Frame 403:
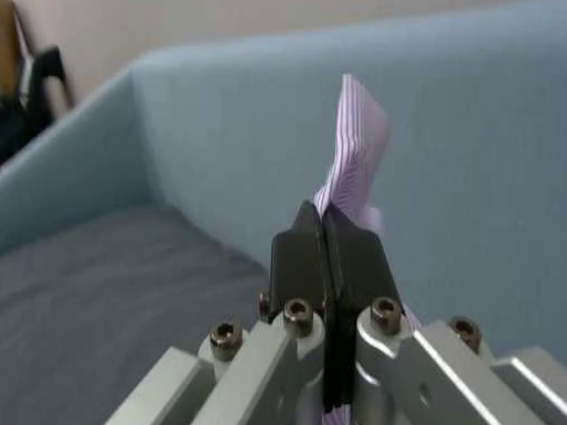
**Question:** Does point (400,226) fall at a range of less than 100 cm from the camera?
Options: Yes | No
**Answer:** Yes

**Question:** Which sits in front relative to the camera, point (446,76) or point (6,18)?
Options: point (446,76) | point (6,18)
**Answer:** point (446,76)

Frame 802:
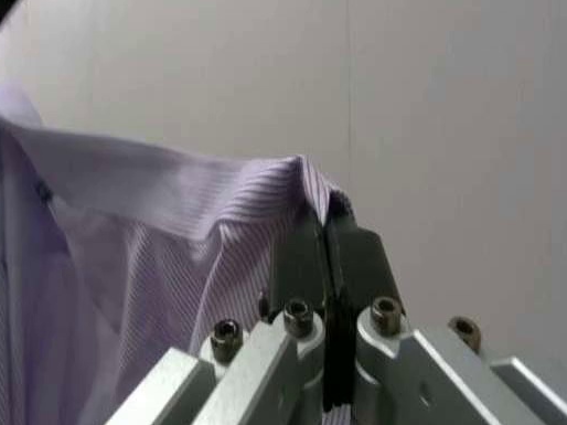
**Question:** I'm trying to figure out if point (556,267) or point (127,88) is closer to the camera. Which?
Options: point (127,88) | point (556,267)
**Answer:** point (556,267)

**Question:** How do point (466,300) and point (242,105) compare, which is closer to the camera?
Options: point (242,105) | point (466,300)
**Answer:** point (466,300)

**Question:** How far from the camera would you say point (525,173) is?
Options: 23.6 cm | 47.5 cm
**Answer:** 47.5 cm

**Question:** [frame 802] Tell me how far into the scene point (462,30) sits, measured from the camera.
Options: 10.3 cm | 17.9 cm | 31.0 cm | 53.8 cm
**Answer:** 53.8 cm

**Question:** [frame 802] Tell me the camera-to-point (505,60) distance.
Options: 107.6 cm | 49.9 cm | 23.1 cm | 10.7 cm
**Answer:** 49.9 cm

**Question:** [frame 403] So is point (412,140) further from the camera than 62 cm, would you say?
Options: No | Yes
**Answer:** No

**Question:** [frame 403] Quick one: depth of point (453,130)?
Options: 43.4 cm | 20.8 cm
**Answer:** 43.4 cm

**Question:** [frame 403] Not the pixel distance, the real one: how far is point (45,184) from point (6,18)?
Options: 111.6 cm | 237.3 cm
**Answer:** 237.3 cm

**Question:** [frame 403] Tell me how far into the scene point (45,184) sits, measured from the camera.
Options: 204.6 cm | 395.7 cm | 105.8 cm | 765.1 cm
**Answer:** 105.8 cm

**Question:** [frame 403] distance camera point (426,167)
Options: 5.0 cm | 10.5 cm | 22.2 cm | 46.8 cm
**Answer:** 46.8 cm

